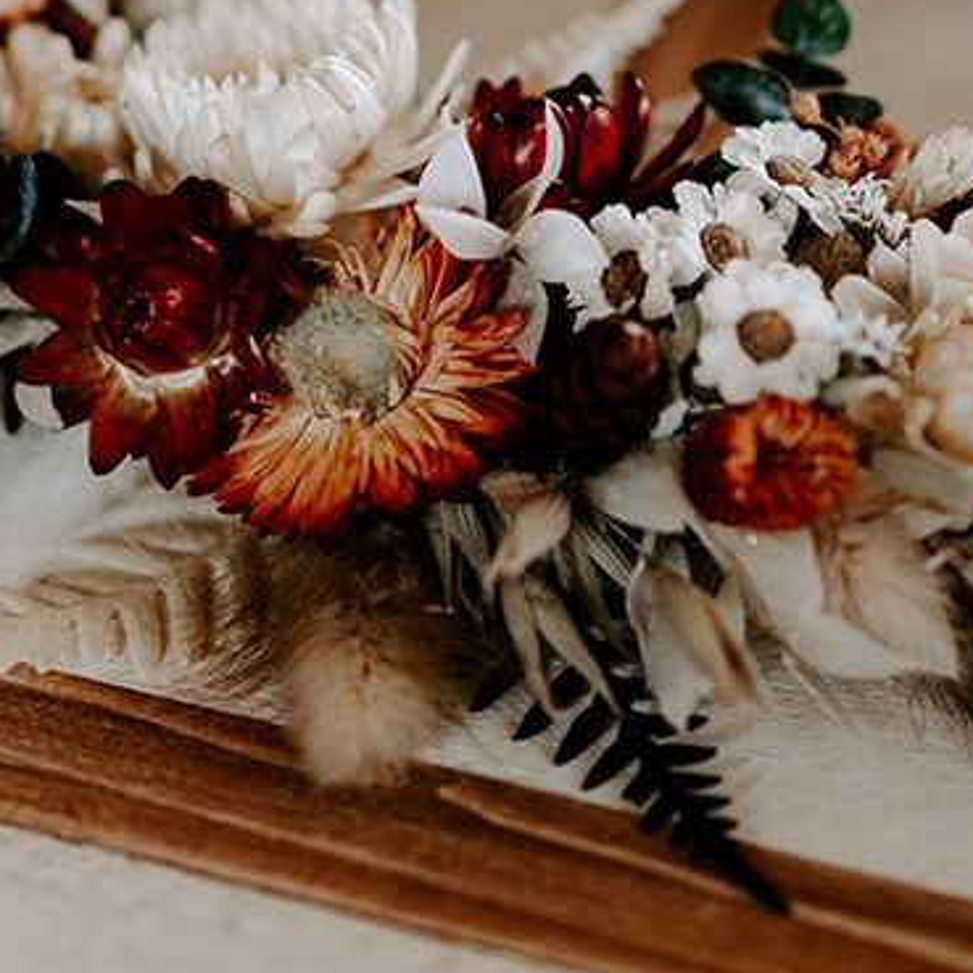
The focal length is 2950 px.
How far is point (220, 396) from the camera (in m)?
0.394
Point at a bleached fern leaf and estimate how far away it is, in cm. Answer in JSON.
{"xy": [122, 615], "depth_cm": 40.9}
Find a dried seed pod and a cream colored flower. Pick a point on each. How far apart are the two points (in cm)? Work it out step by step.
Dried seed pod: at (602, 391), depth ≈ 38.2 cm
Cream colored flower: at (288, 101), depth ≈ 39.4 cm
Gap in the image plane ≈ 5.7 cm
Depth gap = 39.4 - 38.2 = 1.2 cm
Total distance = sqrt(gap in the image plane^2 + depth gap^2) = sqrt(5.7^2 + 1.2^2) = 5.8 cm
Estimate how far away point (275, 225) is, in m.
0.400
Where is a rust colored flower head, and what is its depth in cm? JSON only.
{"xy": [375, 391], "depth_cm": 39.4}
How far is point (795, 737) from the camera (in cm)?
40.4
